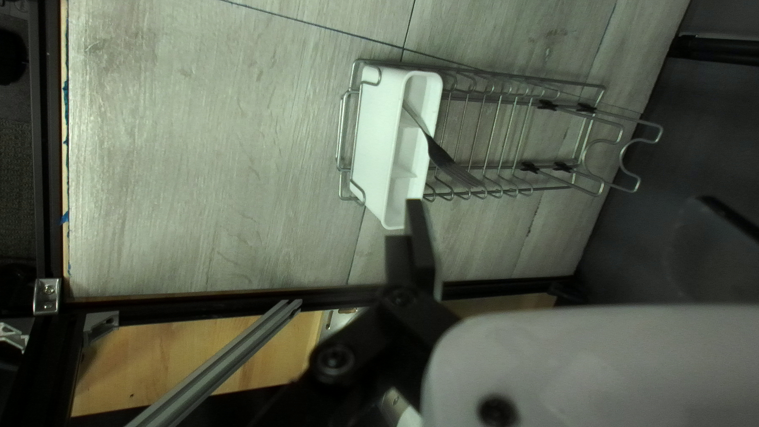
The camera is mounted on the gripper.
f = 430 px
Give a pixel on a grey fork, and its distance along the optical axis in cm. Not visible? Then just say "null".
(451, 163), 40.5 cm
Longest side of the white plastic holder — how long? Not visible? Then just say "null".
15.2 cm
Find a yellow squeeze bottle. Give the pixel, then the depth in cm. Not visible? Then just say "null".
null
